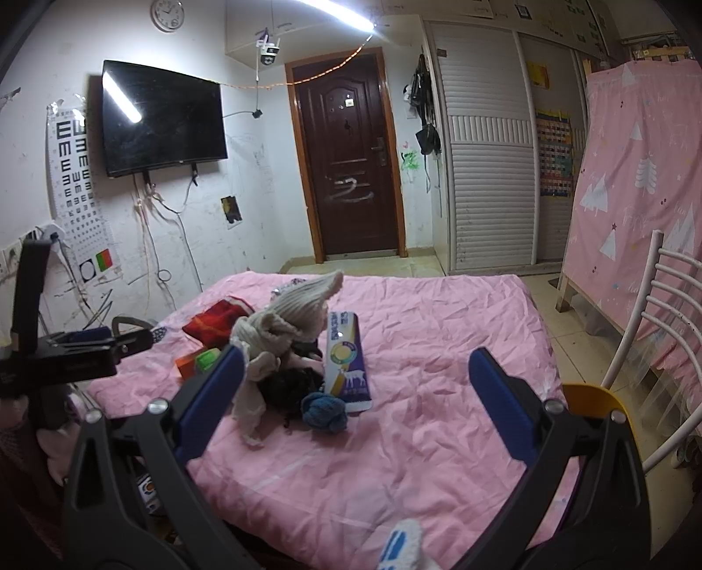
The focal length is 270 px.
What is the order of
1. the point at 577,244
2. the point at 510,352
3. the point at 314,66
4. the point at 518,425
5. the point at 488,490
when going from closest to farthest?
the point at 518,425 < the point at 488,490 < the point at 510,352 < the point at 577,244 < the point at 314,66

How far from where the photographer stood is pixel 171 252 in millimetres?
1120

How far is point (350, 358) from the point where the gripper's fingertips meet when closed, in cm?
12.6

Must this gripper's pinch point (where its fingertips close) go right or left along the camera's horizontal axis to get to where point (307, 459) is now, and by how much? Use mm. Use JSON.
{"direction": "left", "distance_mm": 38}

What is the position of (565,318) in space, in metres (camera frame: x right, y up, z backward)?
(1.331, -0.264, -1.323)

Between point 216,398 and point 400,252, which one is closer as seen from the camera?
point 216,398

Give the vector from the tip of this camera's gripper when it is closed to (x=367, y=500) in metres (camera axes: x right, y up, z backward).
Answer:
(0.006, -0.114, -0.005)

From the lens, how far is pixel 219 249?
1552mm

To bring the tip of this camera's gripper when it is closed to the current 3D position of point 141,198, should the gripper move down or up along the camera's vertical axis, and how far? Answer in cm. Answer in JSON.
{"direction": "up", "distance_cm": 38.9}

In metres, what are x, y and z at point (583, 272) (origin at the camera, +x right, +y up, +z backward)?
(1.261, 0.022, -1.100)

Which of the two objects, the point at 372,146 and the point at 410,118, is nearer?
the point at 410,118

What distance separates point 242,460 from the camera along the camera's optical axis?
0.16 meters

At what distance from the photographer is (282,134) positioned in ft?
7.24

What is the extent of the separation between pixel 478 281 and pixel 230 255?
165.3cm

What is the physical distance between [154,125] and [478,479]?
1518 millimetres

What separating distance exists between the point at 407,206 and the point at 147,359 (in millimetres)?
2384

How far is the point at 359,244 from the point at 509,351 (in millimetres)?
2443

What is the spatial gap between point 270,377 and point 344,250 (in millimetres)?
2490

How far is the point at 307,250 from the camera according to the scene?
2.69 meters

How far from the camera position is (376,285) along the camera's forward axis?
1.418 ft

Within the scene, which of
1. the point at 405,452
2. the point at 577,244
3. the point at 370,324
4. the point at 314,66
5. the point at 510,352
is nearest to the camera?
the point at 405,452

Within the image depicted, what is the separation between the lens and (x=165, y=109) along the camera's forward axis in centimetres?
89.7

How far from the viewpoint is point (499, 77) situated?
4.322ft

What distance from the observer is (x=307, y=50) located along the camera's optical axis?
1740 mm

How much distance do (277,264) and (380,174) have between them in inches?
49.45

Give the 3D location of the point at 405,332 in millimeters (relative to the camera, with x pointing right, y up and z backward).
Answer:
(59, -67, -314)

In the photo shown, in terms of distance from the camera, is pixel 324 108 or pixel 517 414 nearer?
pixel 517 414
